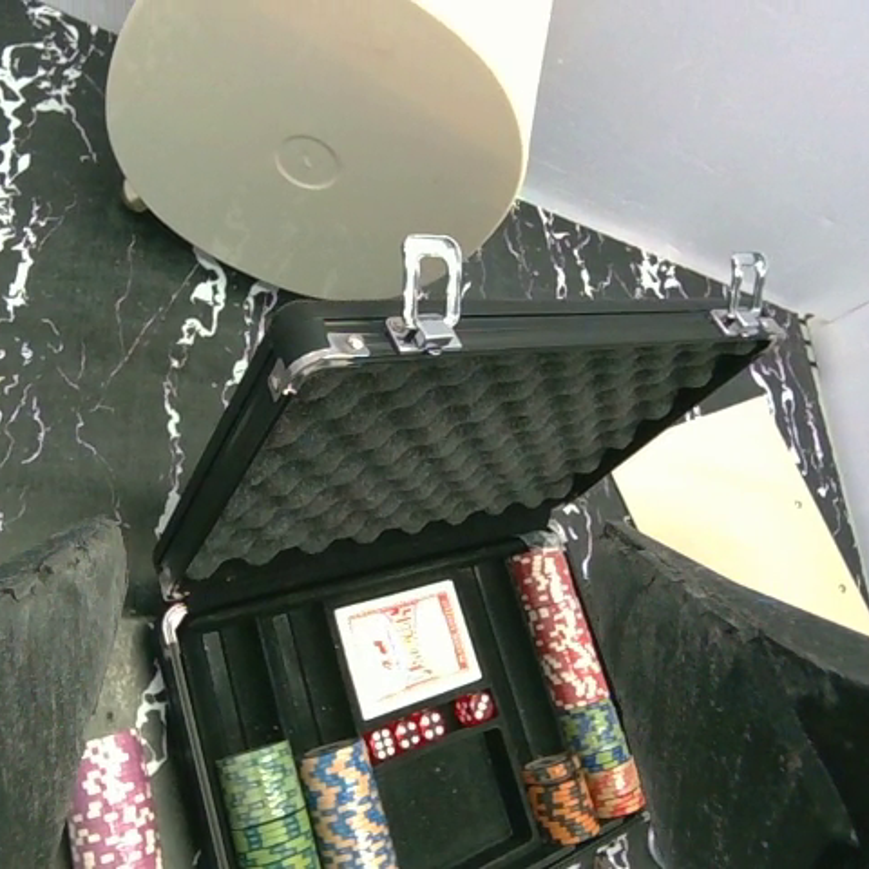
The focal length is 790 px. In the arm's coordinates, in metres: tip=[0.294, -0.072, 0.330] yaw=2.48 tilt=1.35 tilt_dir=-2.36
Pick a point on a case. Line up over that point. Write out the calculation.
Case: pixel (417, 426)
Going straight down, the gripper lands at: (54, 705)
Gap right in the image ≈ 0.112 m
Gap up in the image ≈ 0.112 m
Image right, in the arm's axes = (cos(yaw), sin(yaw)) = (cos(2.48), sin(2.48)) = (-0.789, 0.614)
Image up, in the arm's axes = (-sin(yaw), cos(yaw)) = (-0.614, -0.789)
Move = gap right · image right + gap up · image up = 0.112 · (-0.789, 0.614) + 0.112 · (-0.614, -0.789) = (-0.157, -0.020) m
Target = tip + move = (0.294, -0.072) + (-0.157, -0.020) = (0.137, -0.092) m
Distance to move = √((-0.157)² + (-0.020)²) = 0.158 m
Already lined up (within 0.02 m)? 0.158 ≥ 0.02, so no
